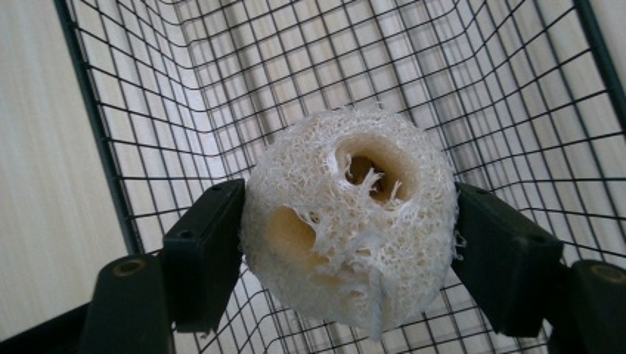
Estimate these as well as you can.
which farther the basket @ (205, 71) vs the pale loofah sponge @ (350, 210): basket
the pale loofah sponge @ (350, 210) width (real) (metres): 0.056
